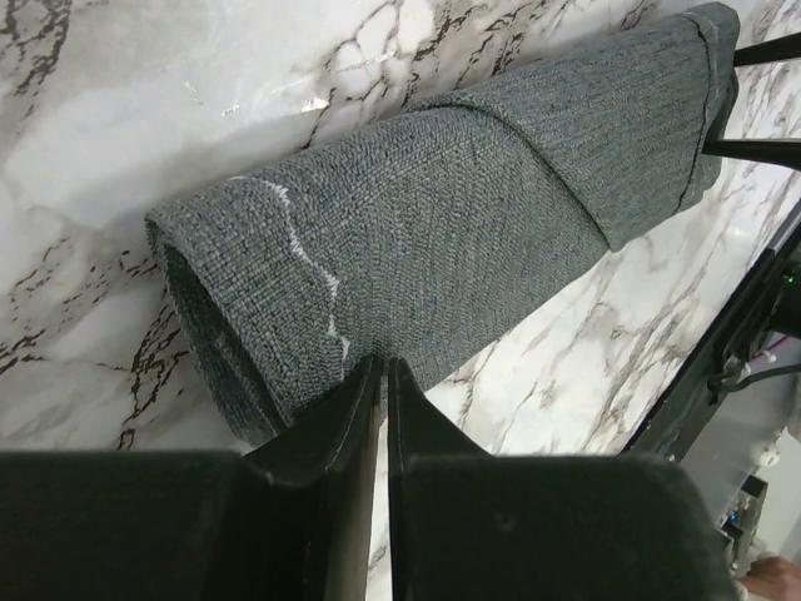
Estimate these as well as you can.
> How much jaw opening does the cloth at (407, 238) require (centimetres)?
8 cm
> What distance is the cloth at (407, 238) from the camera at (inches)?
5 in
